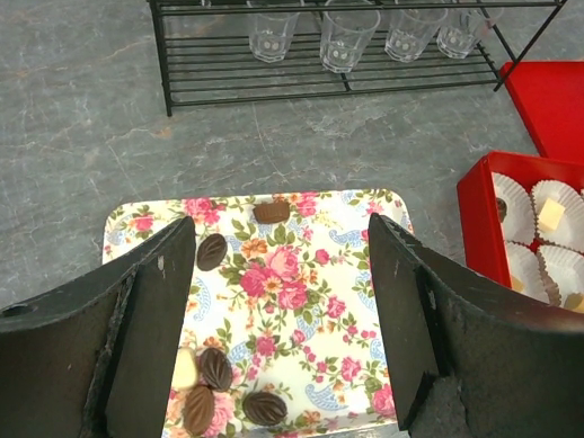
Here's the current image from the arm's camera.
Query: Relative to the gripper, is the tan round chocolate seen at column 197, row 412 on the left? Answer yes or no.
Result: yes
Query: Distance between end-effector fingertips and the red box seen at column 486, row 259?
Result: About 33.3 cm straight-line.
Query: What advance is still needed to bring the fingertips level with the flowered tray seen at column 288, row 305?
Result: I'd say 8.1 cm.
